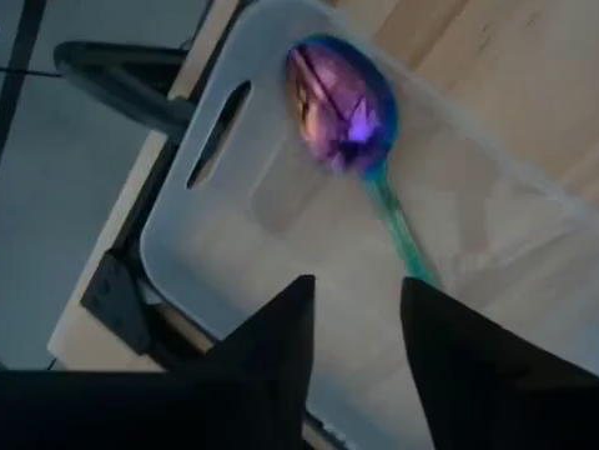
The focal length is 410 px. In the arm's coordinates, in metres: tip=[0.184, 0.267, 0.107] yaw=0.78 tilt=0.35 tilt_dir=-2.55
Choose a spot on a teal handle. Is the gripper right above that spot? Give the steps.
Teal handle: pixel (377, 185)
Spot straight below the gripper: (423, 206)
Error right in the picture ≈ -0.025 m
Error up in the picture ≈ 0.010 m
Picture right, in the arm's axes = (cos(yaw), sin(yaw)) = (cos(0.78), sin(0.78)) = (0.711, 0.703)
Picture up, in the arm's axes = (-sin(yaw), cos(yaw)) = (-0.703, 0.711)
Move = error right × picture right + error up × picture up = -0.025 × (0.711, 0.703) + 0.010 × (-0.703, 0.711) = (-0.025, -0.010) m
Target = tip + move = (0.184, 0.267) + (-0.025, -0.010) = (0.159, 0.257) m
Distance to move = √((-0.025)² + (-0.010)²) = 0.027 m
Lined up (within 0.02 m)? 0.027 ≥ 0.02, so no
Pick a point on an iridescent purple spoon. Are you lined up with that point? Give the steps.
Iridescent purple spoon: pixel (338, 86)
Spot straight below the gripper: (423, 206)
Error right in the picture ≈ -0.034 m
Error up in the picture ≈ 0.059 m
Picture right, in the arm's axes = (cos(yaw), sin(yaw)) = (cos(0.78), sin(0.78)) = (0.711, 0.703)
Picture up, in the arm's axes = (-sin(yaw), cos(yaw)) = (-0.703, 0.711)
Move = error right × picture right + error up × picture up = -0.034 × (0.711, 0.703) + 0.059 × (-0.703, 0.711) = (-0.066, 0.018) m
Target = tip + move = (0.184, 0.267) + (-0.066, 0.018) = (0.118, 0.285) m
Distance to move = √((-0.066)² + 0.018²) = 0.068 m
Lined up (within 0.02 m)? 0.068 ≥ 0.02, so no
